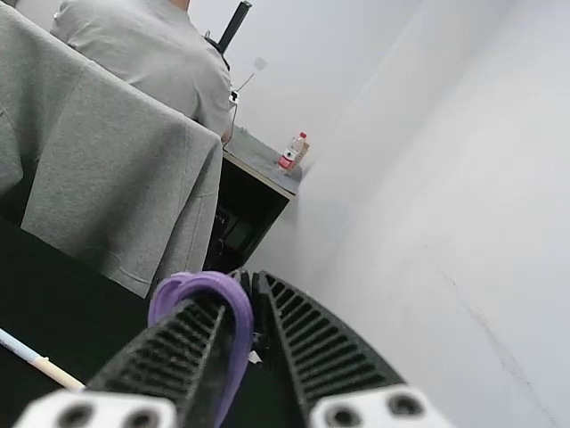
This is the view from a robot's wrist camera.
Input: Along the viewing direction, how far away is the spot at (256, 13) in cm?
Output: 194.0 centimeters
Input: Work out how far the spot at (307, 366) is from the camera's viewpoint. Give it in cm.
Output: 8.9 centimeters
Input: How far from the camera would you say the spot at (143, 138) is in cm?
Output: 71.4 centimeters
